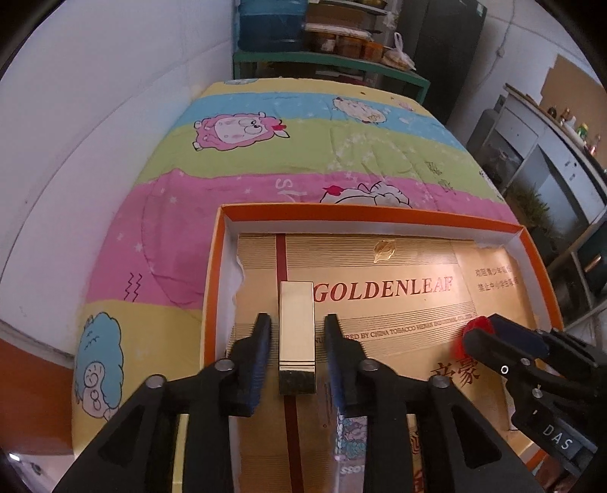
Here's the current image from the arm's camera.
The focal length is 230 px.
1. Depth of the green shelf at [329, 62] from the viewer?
Roughly 25.5 in
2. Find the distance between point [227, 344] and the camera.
Roughly 4.7 in
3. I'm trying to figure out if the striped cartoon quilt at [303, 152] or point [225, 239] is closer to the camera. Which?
Point [225, 239]
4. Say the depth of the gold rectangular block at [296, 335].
Roughly 4.4 in
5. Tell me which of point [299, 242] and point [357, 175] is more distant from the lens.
Point [357, 175]
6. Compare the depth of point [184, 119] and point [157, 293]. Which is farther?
Point [184, 119]
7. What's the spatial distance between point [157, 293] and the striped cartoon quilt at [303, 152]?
Roughly 7.5 in
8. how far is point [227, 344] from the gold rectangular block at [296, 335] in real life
Roughly 1.6 in
